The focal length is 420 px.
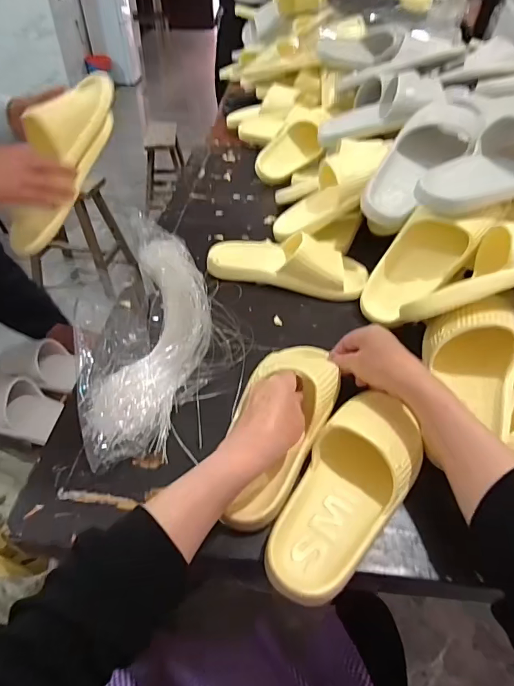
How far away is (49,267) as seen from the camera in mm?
2289

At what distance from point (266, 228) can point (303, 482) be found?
540 mm

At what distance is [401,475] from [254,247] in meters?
0.462

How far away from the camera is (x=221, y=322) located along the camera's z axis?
22.76 inches

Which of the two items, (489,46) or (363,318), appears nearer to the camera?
(363,318)

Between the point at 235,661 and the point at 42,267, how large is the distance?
207.9 centimetres

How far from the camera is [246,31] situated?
153.5cm

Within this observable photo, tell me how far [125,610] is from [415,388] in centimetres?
31.4

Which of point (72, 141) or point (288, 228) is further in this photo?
point (288, 228)

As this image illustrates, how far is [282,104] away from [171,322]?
782mm

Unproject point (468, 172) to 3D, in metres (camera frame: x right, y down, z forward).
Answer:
(0.293, -0.236, 0.580)

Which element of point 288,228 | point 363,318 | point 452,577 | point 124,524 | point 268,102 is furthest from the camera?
point 268,102

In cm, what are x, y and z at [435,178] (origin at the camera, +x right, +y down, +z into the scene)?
(25.1, -23.1, 59.0)

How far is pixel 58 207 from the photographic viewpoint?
0.661 meters

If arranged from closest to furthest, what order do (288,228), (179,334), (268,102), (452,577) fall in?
(452,577) → (179,334) → (288,228) → (268,102)

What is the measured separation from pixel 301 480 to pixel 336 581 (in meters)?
0.091

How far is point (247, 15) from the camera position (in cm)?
159.8

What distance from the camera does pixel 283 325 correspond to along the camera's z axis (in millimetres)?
620

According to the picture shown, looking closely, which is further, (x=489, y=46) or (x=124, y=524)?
(x=489, y=46)

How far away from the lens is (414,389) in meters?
0.412

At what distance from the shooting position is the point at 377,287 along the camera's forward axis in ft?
2.027

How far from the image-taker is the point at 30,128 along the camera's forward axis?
2.057 feet

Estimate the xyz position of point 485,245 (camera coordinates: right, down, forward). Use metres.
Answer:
(0.306, -0.131, 0.560)
